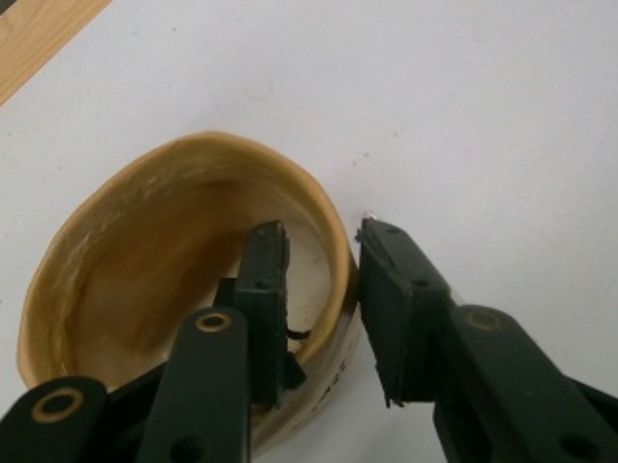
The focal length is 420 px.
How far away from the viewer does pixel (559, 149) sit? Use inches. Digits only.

6.6

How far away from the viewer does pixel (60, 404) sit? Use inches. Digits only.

2.1

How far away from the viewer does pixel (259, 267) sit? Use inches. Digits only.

3.3

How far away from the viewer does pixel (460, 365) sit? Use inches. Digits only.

2.6

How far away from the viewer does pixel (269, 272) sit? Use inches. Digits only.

3.2

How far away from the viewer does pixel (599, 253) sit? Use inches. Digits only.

6.0

